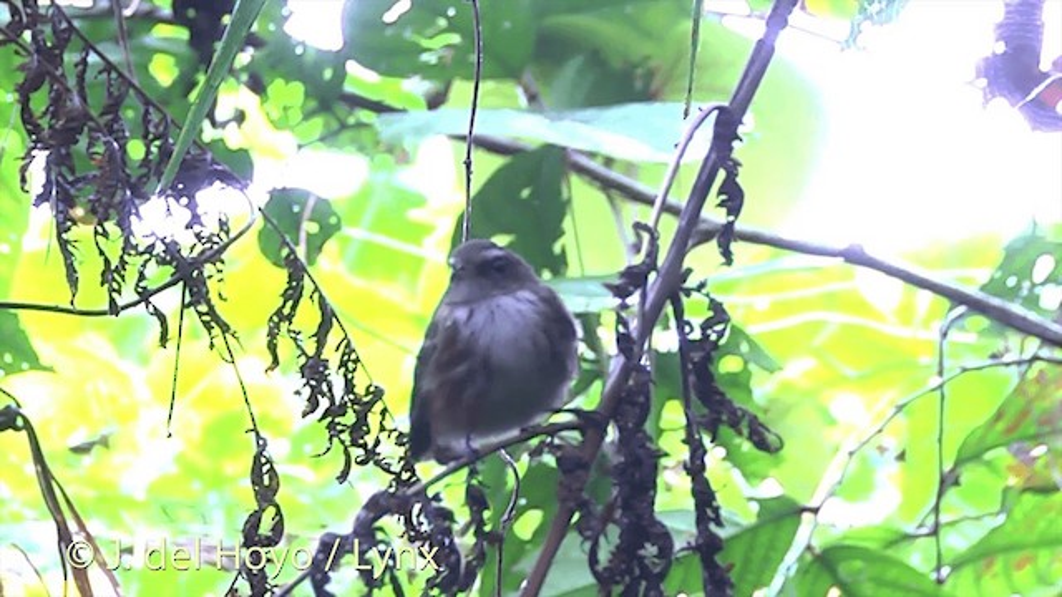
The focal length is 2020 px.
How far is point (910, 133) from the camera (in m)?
0.989
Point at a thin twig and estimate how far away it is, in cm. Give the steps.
Position in the image: (940, 438)
Edges: (936, 581), (953, 309)
Size in pixels = √((953 − 936)² + (581 − 309)²) = 273 px
True size ≈ 12.1 cm
Depth = focal length × true size / size in pixels = 2020 × 12.1 / 273 = 89.5 cm
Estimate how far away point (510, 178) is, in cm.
89.0
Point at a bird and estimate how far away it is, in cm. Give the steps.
Position in the image: (490, 355)
Edges: (443, 463), (526, 262)
Size in pixels = √((526 − 443)² + (463 − 262)²) = 217 px
True size ≈ 8.6 cm
Depth = focal length × true size / size in pixels = 2020 × 8.6 / 217 = 80.1 cm
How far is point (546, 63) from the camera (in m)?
0.939
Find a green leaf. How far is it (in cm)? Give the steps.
Position in the image: (560, 128)
Edges: (377, 121), (702, 151)
Size in pixels = √((702 − 377)² + (151 − 121)²) = 326 px
True size ≈ 13.3 cm
Depth = focal length × true size / size in pixels = 2020 × 13.3 / 326 = 82.4 cm
